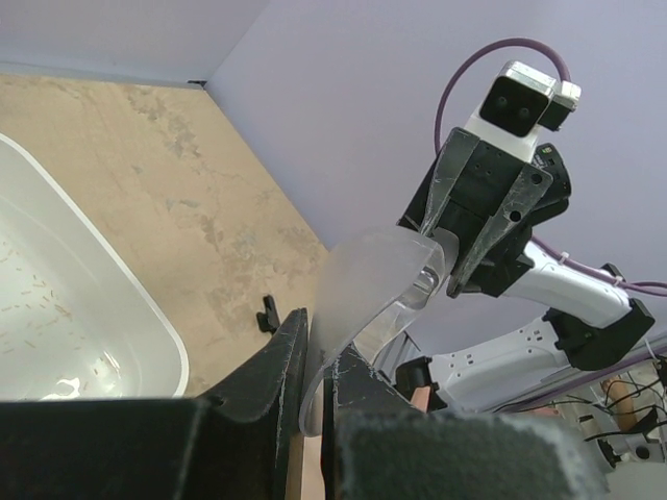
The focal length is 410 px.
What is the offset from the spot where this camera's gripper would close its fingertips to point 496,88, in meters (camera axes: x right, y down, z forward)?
(0.122, -0.144, 0.144)

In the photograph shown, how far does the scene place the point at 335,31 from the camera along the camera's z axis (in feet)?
2.769

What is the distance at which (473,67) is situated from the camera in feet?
2.528

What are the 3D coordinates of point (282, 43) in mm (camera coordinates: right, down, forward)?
(-126, -463, 890)

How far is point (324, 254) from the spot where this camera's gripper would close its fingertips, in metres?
0.779

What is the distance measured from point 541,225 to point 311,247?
0.476m

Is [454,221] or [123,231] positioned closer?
[454,221]

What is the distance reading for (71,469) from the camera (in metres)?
0.032

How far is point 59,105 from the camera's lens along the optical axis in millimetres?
592

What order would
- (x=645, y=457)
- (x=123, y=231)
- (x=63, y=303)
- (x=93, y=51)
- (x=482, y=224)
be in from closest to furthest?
(x=645, y=457), (x=482, y=224), (x=63, y=303), (x=123, y=231), (x=93, y=51)

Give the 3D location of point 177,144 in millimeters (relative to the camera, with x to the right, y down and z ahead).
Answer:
(-301, -202, 748)

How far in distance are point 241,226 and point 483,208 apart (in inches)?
21.02

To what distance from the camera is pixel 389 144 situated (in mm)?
869

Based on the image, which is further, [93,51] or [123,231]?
[93,51]

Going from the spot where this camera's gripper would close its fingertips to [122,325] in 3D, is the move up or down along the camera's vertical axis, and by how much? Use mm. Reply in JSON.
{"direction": "down", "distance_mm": 55}

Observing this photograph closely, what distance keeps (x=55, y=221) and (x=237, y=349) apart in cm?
28.1

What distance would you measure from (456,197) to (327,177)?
65.3 cm

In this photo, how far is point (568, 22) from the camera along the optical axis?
0.696 m

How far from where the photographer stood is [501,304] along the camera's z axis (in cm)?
89.1

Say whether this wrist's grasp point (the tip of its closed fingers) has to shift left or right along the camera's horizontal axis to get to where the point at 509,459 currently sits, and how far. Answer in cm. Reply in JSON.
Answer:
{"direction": "right", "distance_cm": 2.1}

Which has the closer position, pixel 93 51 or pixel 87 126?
pixel 87 126

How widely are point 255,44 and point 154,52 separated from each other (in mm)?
237

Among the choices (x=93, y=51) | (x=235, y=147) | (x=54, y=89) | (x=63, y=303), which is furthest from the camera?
(x=235, y=147)

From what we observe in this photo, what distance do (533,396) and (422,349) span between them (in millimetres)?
259

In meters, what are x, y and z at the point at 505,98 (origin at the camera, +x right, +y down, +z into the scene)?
(0.121, -0.113, 0.294)

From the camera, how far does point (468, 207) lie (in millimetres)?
308

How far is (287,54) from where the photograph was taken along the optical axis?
0.894m
